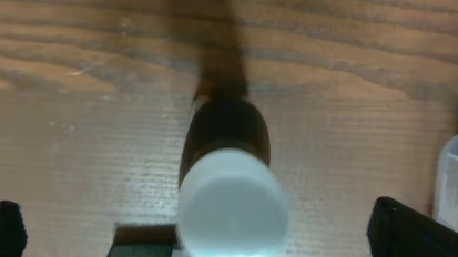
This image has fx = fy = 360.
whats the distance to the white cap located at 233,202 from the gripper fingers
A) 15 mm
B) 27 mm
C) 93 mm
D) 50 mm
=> A
